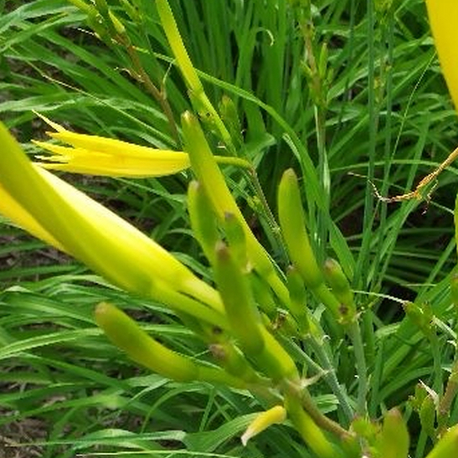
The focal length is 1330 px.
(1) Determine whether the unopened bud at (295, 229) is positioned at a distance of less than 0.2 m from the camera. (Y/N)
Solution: N.
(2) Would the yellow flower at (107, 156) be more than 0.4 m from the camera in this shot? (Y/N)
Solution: Y.
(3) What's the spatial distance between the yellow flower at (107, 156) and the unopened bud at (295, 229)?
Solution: 0.118 m.
